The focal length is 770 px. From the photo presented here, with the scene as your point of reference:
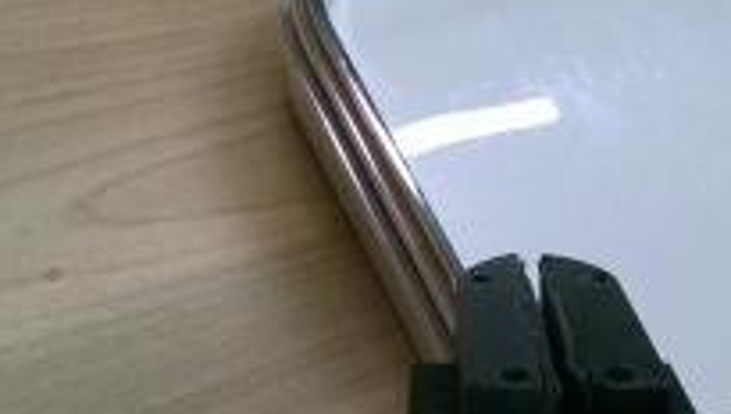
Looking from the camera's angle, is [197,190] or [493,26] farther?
[493,26]

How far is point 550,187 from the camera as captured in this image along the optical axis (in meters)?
0.155

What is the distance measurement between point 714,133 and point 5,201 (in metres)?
0.149

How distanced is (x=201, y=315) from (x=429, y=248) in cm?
4.0

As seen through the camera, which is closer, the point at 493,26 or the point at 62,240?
the point at 62,240

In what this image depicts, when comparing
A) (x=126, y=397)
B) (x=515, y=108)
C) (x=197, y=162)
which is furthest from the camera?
(x=515, y=108)

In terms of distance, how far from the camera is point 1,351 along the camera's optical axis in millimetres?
110

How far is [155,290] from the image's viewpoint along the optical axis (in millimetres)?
122

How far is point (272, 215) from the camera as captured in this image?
13.6cm

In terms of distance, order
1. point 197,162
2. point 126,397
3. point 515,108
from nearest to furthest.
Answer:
1. point 126,397
2. point 197,162
3. point 515,108

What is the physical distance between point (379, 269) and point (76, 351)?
0.156 ft

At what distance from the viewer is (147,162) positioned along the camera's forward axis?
0.131 metres

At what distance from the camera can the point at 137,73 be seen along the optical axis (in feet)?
0.452

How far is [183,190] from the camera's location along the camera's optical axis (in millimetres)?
132

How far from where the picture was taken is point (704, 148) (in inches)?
6.91

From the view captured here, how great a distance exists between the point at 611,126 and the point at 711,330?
0.163 ft

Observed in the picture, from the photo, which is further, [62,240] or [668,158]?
[668,158]

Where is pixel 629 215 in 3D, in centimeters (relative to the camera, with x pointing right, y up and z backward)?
(5.7, -0.2, -16.0)

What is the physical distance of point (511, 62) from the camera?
0.543 ft

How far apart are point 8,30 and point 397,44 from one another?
6.7 cm

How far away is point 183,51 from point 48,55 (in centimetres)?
2.2

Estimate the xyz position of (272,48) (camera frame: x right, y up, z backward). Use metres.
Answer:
(-0.017, 0.030, -0.152)

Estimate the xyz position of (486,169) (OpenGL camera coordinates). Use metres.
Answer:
(0.024, 0.007, -0.150)
